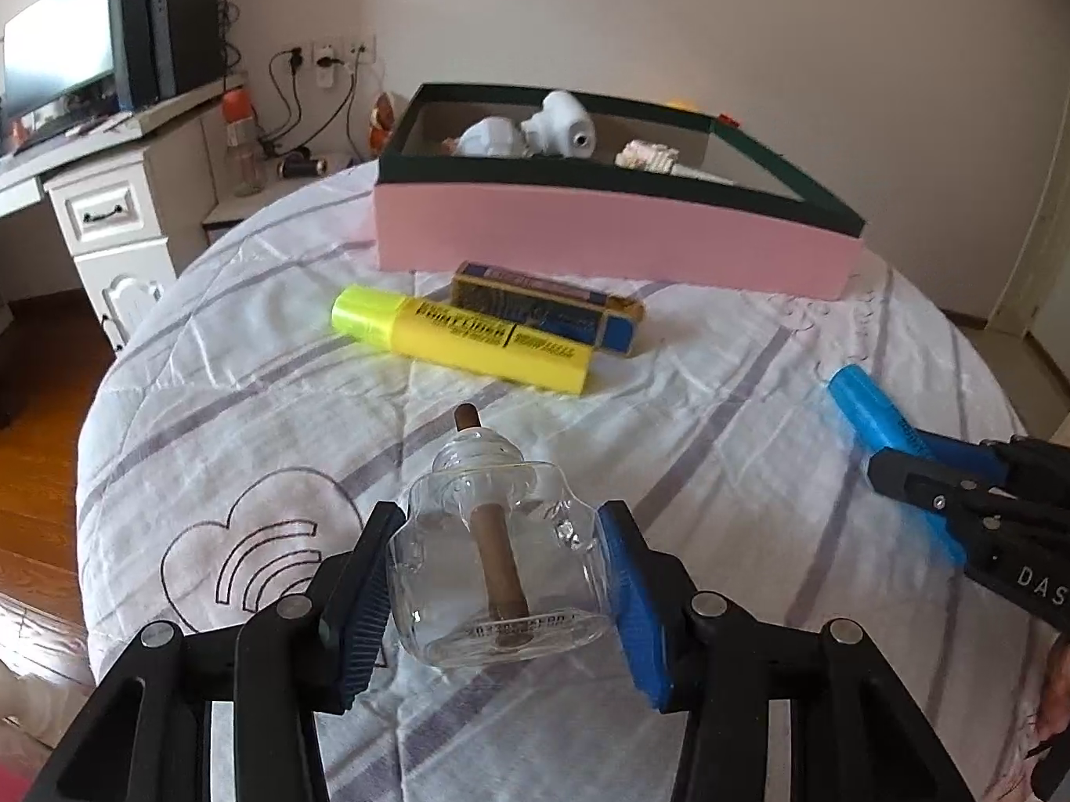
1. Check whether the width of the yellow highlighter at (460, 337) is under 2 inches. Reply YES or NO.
YES.
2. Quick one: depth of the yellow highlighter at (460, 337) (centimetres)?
17.2 centimetres.
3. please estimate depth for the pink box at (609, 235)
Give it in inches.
8.7 inches.
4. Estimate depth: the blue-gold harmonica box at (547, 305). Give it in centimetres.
18.7 centimetres.
